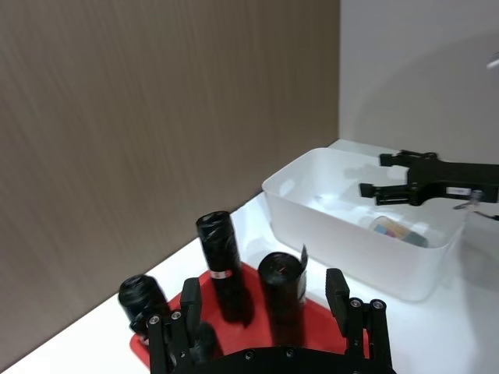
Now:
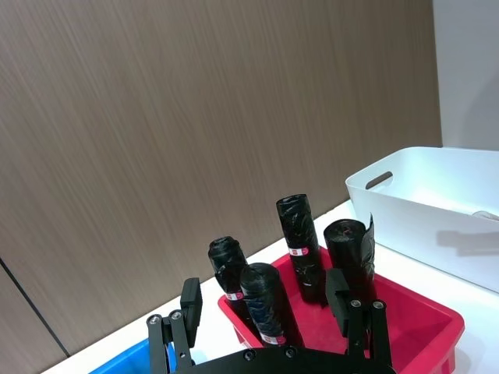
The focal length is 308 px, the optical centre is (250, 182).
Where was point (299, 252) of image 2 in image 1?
[222, 275]
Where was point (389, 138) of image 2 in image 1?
[296, 133]
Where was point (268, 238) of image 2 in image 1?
[177, 241]
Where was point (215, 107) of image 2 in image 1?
[115, 98]
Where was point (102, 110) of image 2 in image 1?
out of view
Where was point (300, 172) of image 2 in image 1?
[212, 171]
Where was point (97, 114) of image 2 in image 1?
out of view
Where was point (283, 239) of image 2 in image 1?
[194, 244]
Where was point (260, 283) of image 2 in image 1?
[196, 350]
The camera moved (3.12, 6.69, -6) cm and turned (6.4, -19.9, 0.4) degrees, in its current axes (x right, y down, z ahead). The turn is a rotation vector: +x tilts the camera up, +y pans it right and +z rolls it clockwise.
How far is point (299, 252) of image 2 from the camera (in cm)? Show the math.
Same point in image 1: (222, 275)
Lens distortion: small
Corrected for the turn = (222, 275) rotated by (-6.4, 19.9, -0.4) degrees = (333, 318)
Disparity in y = 318 - 252 = 66 px
Pixels from centre = 318 - 182 = 136 px
Depth = (focal length * move down - pixels from centre * move ahead) / disparity = (308 * 6.69 - 136 * (-6)) / 66 = (2060.52 - (-816)) / 66 = 2876.52 / 66 = 43.6 cm
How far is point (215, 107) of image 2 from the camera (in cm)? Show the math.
Same point in image 1: (115, 98)
Lens distortion: small
Corrected for the turn = (115, 98) rotated by (-6.4, 19.9, -0.4) degrees = (231, 140)
Disparity in y = 140 - 107 = 33 px
Pixels from centre = 140 - 182 = -42 px
Depth = (focal length * move down - pixels from centre * move ahead) / disparity = (308 * 6.69 - (-42) * (-6)) / 33 = (2060.52 - 252) / 33 = 1808.52 / 33 = 54.8 cm
